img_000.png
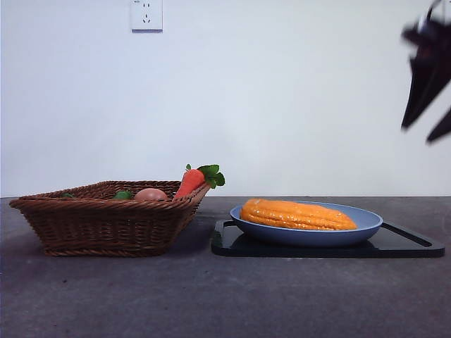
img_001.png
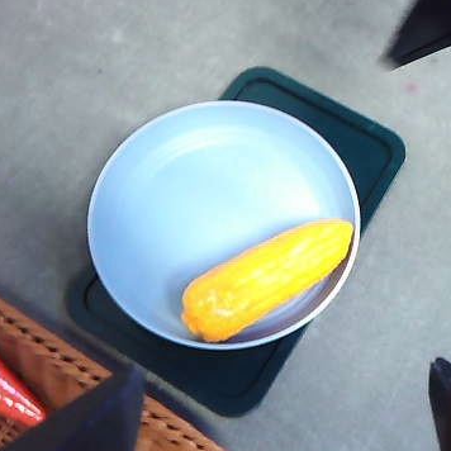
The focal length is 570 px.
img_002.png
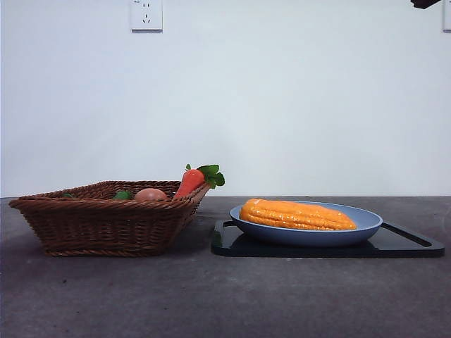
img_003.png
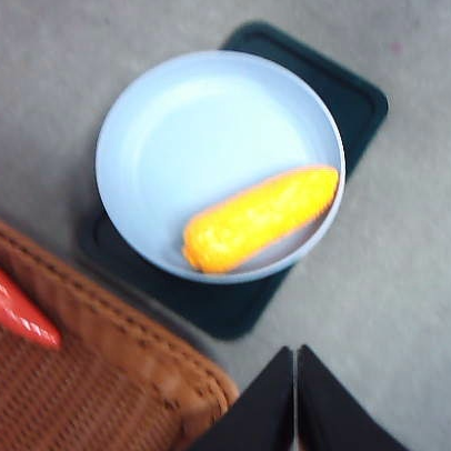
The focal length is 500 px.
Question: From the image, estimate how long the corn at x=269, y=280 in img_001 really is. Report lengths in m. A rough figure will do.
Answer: About 0.14 m

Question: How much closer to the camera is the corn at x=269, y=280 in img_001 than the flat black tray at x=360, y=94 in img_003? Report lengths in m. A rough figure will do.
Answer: 0.07 m

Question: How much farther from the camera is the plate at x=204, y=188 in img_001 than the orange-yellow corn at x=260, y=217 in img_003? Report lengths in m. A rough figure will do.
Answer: 0.08 m

